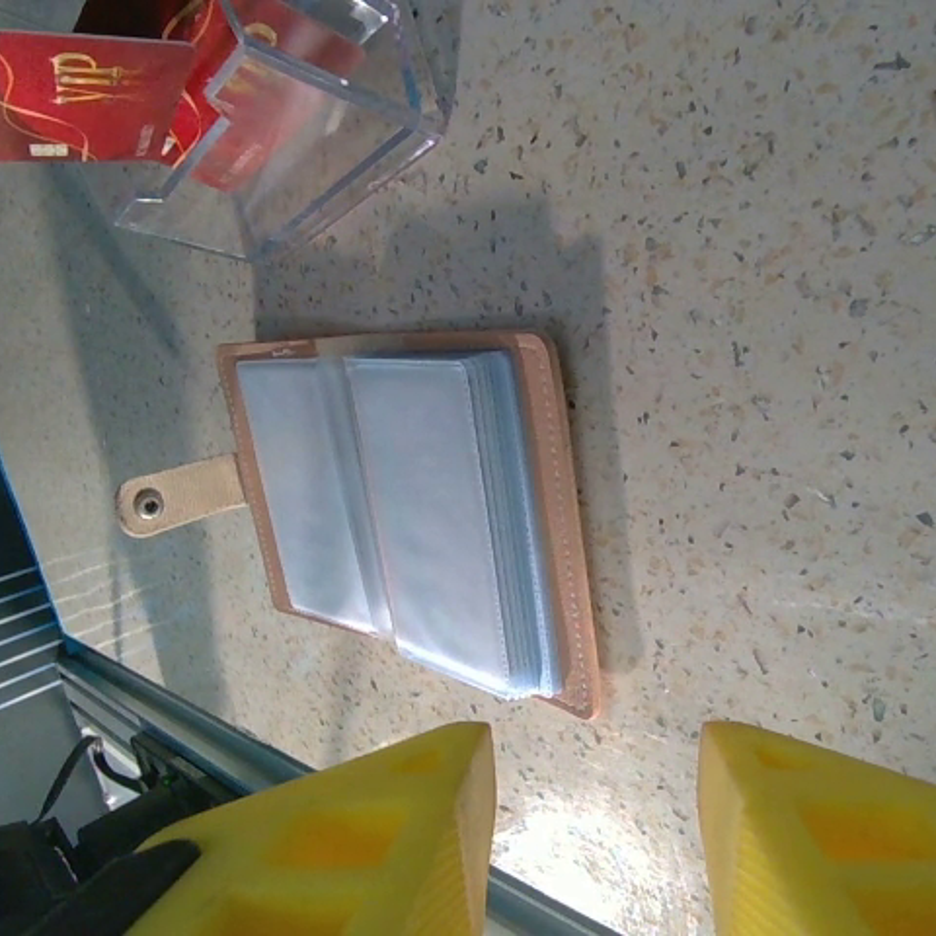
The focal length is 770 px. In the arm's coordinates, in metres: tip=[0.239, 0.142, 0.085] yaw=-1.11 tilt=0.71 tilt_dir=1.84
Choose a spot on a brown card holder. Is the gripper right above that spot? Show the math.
Brown card holder: pixel (158, 502)
Where the gripper would land: (849, 550)
Offset right in the picture ≈ -0.230 m
Offset up in the picture ≈ -0.032 m, ignoring height (the point only appears above the landing spot because of the viewpoint)
Picture right, in the arm's axes = (cos(yaw), sin(yaw)) = (cos(-1.11), sin(-1.11)) = (0.445, -0.896)
Picture up, in the arm's axes = (-sin(yaw), cos(yaw)) = (0.896, 0.445)
Move = offset right × picture right + offset up × picture up = -0.230 × (0.445, -0.896) + (-0.032) × (0.896, 0.445) = (-0.131, 0.192) m
New position = tip + move = (0.239, 0.142) + (-0.131, 0.192) = (0.108, 0.334) m
Distance to move = √((-0.131)² + 0.192²) = 0.232 m
Lined up (within 0.02 m)? 0.232 ≥ 0.02, so no
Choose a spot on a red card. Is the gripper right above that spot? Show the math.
Red card: pixel (41, 96)
Where the gripper would land: (849, 550)
Offset right in the picture ≈ -0.163 m
Offset up in the picture ≈ 0.089 m
Picture right, in the arm's axes = (cos(yaw), sin(yaw)) = (cos(-1.11), sin(-1.11)) = (0.445, -0.896)
Picture up, in the arm's axes = (-sin(yaw), cos(yaw)) = (0.896, 0.445)
Move = offset right × picture right + offset up × picture up = -0.163 × (0.445, -0.896) + 0.089 × (0.896, 0.445) = (0.007, 0.186) m
New position = tip + move = (0.239, 0.142) + (0.007, 0.186) = (0.246, 0.328) m
Distance to move = √(0.007² + 0.186²) = 0.186 m
Lined up (within 0.02 m)? 0.186 ≥ 0.02, so no
